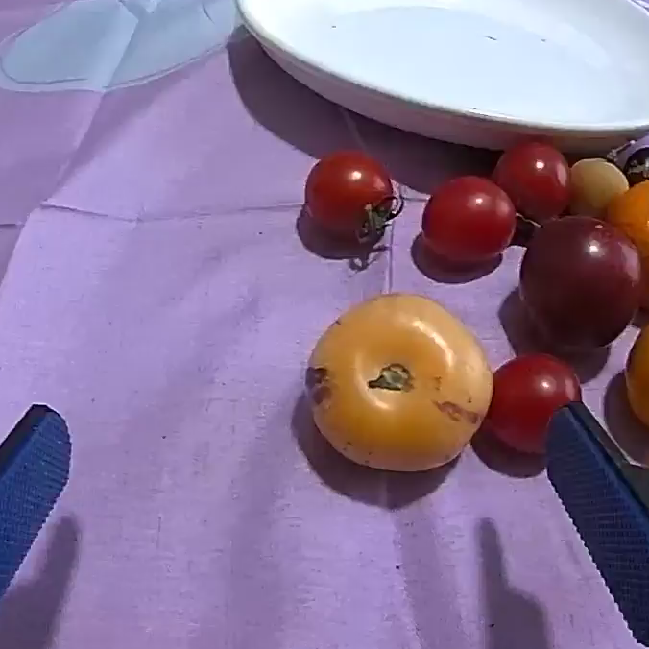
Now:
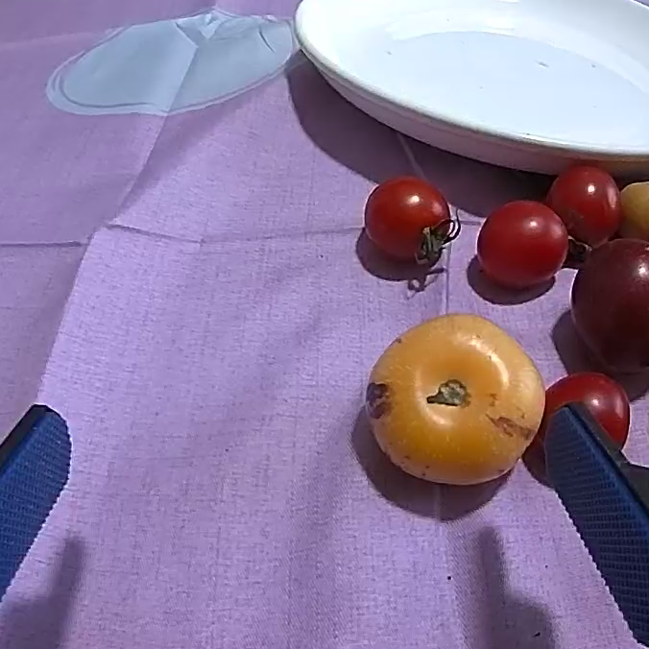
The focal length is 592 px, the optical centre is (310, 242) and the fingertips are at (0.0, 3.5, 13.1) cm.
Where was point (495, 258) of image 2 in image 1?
[441, 236]
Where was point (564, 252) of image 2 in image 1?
[512, 230]
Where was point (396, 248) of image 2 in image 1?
[338, 225]
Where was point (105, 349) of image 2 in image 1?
[39, 334]
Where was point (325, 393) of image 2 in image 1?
[264, 376]
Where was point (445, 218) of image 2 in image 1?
[388, 194]
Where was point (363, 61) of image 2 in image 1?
[307, 36]
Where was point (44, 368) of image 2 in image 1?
out of view
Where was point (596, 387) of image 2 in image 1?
[546, 368]
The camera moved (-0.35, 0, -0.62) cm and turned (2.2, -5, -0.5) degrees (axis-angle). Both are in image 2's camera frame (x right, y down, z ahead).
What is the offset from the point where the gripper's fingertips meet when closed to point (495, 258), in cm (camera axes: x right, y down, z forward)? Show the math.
Same point in image 1: (441, 236)
Lens distortion: small
Corrected for the turn = (441, 236) rotated by (-2.2, 5, 0.5) degrees = (496, 260)
Disparity in y = 260 − 258 = 2 px, too small to triangulate
Estimated depth ≈ 19.4 cm
Right of the camera ≈ 6.3 cm
Down from the camera ≈ 0.6 cm
Offset = (right, down, depth) − fingertips = (6.3, 0.6, 19.4) − (0.0, 3.5, 13.1) = (6.3, -2.9, 6.3) cm
Would closing now pinch that exact spot? no
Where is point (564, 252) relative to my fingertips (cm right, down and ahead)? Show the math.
Same point in image 1: (512, 230)
Lens distortion: too large to triangulate
Estimated depth ≈ 19.0 cm
Right of the camera ≈ 8.7 cm
Down from the camera ≈ 0.4 cm
Offset = (right, down, depth) − fingertips = (8.7, 0.4, 19.0) − (0.0, 3.5, 13.1) = (8.7, -3.1, 5.9) cm
Would closing now pinch that exact spot? no
